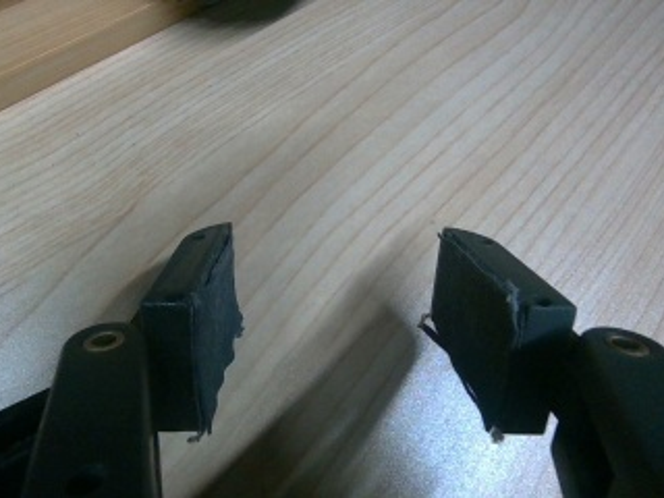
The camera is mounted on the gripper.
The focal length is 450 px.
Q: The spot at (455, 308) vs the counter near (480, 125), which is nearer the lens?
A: The spot at (455, 308) is in front.
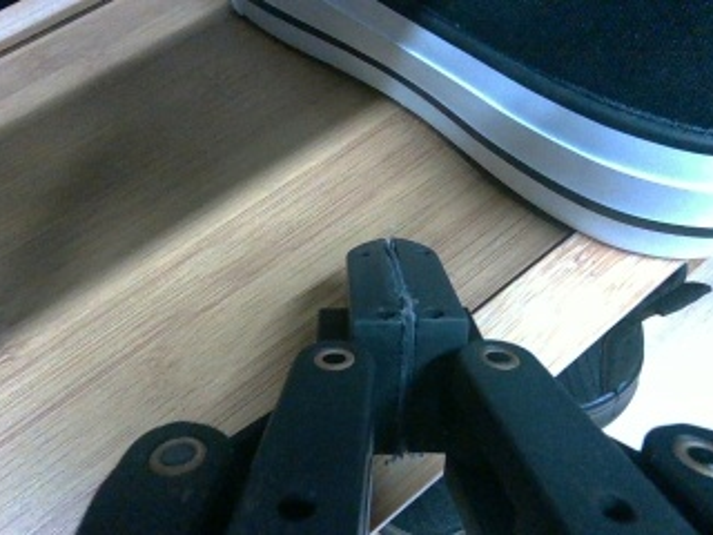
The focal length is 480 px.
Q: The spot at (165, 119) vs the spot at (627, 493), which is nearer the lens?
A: The spot at (627, 493) is in front.
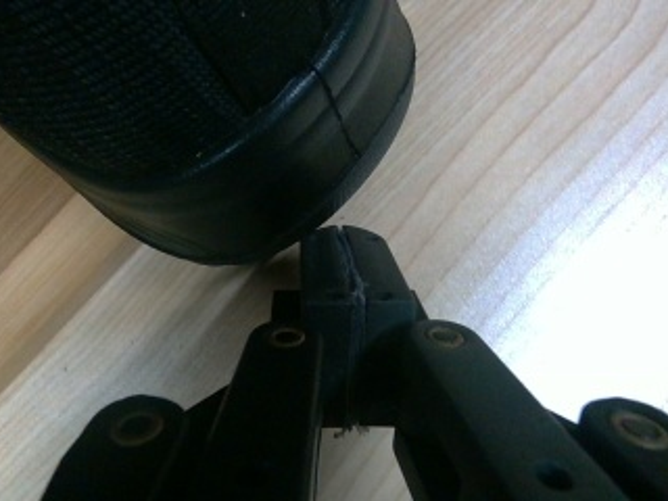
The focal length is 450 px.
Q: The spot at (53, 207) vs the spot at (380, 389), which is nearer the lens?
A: The spot at (380, 389) is in front.
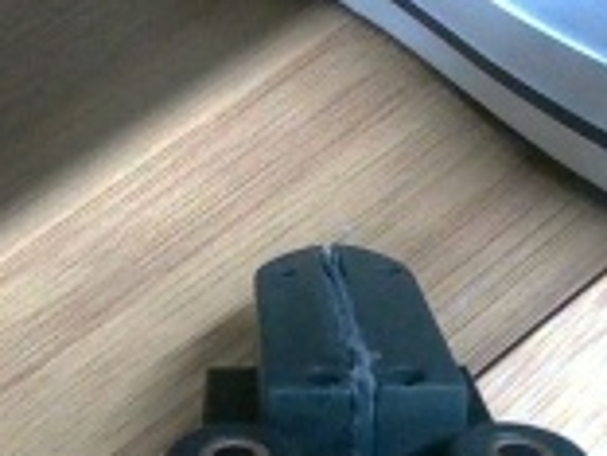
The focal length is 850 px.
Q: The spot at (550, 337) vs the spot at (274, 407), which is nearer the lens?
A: The spot at (274, 407) is in front.
